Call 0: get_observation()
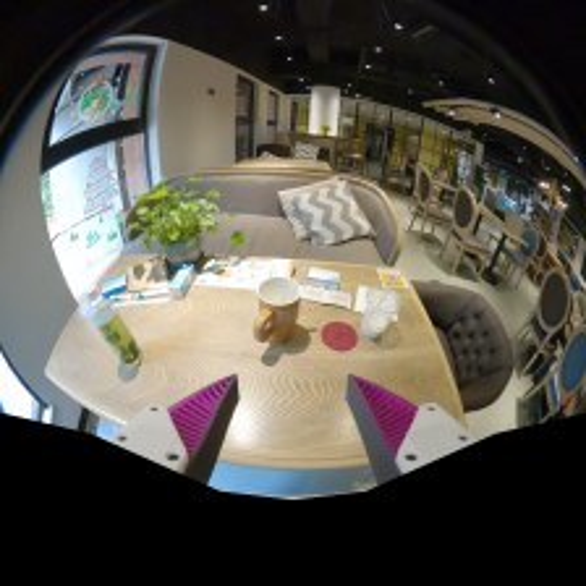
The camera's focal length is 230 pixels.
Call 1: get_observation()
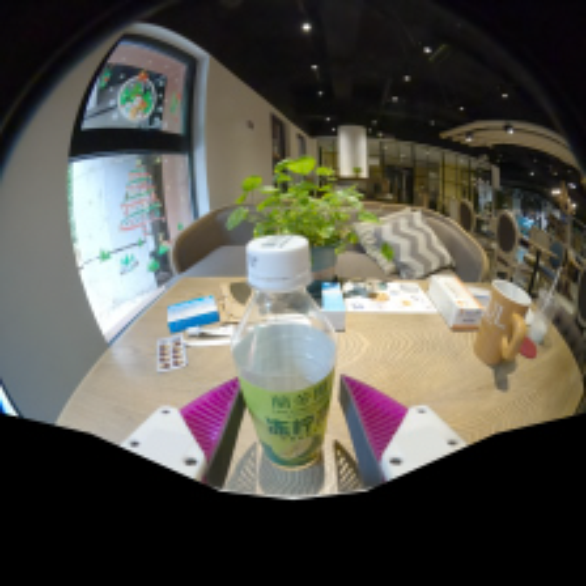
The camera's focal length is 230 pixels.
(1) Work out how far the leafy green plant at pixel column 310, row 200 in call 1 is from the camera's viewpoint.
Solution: 17 inches
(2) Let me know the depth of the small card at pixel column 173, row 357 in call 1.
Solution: 13 inches
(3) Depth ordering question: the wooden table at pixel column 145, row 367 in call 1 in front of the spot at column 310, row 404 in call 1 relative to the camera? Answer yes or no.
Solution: no
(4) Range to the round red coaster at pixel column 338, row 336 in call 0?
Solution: 21 inches
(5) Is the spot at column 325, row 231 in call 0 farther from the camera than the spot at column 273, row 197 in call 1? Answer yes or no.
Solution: yes
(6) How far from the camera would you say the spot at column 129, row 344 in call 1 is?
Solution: 14 inches
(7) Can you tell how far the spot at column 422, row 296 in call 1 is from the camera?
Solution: 19 inches
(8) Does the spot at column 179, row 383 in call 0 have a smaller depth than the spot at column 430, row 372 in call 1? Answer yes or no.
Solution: no
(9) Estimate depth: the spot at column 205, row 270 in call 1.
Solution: 47 inches
